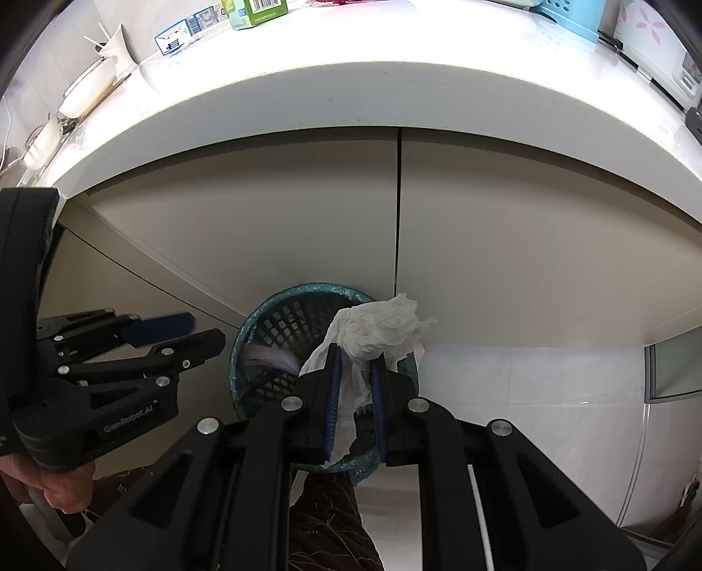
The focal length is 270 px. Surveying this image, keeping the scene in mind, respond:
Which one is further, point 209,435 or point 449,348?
point 449,348

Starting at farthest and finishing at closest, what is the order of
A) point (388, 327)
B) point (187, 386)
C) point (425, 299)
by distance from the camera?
point (187, 386), point (425, 299), point (388, 327)

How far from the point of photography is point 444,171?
6.32 inches

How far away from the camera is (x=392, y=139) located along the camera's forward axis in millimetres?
144

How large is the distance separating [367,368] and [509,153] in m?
0.147

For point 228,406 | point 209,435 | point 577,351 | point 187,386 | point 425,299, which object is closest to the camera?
point 209,435

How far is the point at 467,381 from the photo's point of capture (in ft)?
2.569

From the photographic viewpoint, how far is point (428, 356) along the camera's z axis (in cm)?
82.0

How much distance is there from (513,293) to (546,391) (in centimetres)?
70.3

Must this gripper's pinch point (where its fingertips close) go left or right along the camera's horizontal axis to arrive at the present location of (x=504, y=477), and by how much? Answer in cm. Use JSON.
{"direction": "right", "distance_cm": 3.3}

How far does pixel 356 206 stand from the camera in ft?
0.702

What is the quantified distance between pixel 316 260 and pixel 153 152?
22.2 cm

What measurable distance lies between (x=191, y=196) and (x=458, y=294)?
13.61 inches

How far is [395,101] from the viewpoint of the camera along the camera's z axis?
10.0 cm

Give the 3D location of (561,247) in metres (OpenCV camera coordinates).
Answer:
(0.193, -0.037, 0.202)

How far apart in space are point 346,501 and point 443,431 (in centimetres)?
54.0

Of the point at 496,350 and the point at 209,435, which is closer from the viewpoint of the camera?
the point at 209,435

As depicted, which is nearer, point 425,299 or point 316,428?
point 316,428

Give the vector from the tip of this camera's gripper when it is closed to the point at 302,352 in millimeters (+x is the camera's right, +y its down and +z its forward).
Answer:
(-112, 95, 394)

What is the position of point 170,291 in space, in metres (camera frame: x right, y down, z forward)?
(-0.375, 0.011, 0.448)

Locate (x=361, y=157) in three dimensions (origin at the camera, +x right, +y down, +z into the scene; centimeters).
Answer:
(0.2, -8.4, 16.2)

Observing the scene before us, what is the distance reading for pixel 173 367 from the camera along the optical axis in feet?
0.356

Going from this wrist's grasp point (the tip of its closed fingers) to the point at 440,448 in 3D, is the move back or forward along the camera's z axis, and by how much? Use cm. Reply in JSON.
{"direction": "back", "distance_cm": 7.3}

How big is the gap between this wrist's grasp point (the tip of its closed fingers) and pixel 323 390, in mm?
45

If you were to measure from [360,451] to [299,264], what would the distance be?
272 mm

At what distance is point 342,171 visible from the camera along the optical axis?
0.177 metres

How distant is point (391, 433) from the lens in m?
0.067
